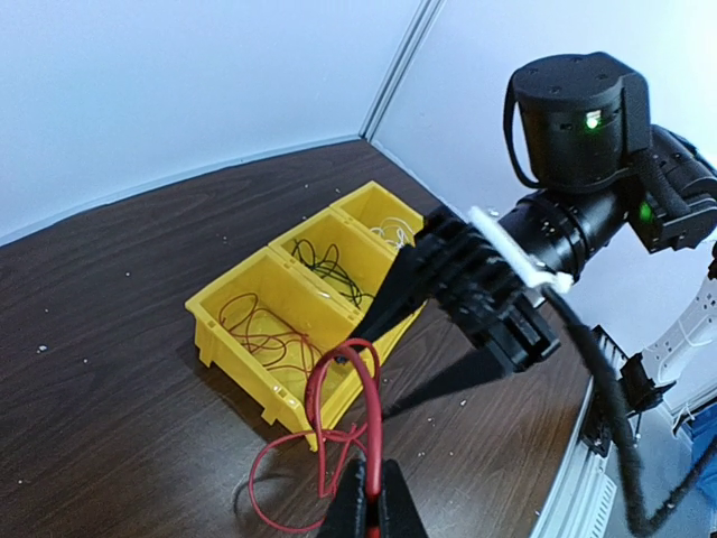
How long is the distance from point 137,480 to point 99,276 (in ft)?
0.795

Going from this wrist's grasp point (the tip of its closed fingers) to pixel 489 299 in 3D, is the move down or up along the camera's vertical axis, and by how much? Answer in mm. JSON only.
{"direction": "up", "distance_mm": 47}

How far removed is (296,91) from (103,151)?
352mm

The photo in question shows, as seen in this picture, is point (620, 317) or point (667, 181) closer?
point (667, 181)

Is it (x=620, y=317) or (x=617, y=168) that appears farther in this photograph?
(x=620, y=317)

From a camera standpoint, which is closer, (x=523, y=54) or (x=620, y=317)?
(x=523, y=54)

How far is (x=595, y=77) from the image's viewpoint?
0.473 ft

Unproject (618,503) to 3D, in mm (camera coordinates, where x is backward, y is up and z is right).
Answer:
(-434, -354, 398)

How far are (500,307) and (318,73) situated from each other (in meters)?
0.653

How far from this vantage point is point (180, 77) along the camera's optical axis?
42.5 cm

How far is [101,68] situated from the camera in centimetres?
32.4

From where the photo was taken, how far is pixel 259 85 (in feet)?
1.787

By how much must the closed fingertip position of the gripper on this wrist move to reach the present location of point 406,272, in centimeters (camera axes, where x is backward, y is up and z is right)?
(-10.5, 5.7, 1.9)

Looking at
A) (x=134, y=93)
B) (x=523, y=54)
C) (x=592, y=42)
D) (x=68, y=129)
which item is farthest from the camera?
(x=523, y=54)

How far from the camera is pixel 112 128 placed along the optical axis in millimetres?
395

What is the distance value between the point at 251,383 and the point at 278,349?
0.073 metres

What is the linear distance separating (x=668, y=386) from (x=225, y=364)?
60.3cm

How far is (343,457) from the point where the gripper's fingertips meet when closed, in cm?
30.0

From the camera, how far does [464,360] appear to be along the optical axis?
0.183 meters

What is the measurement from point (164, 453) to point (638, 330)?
2.824 feet

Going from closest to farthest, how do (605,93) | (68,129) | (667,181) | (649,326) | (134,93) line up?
(605,93) → (667,181) → (68,129) → (134,93) → (649,326)

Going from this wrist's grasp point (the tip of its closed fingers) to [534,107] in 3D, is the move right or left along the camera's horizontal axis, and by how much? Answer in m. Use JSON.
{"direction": "right", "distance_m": 0.078}

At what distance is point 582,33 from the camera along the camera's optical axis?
51.2cm

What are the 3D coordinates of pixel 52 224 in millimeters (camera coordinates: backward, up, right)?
(-380, 75, -424)

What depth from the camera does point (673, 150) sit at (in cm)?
18.6

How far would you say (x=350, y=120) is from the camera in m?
0.815

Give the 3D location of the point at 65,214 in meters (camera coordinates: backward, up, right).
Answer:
(-0.398, 0.090, -0.416)
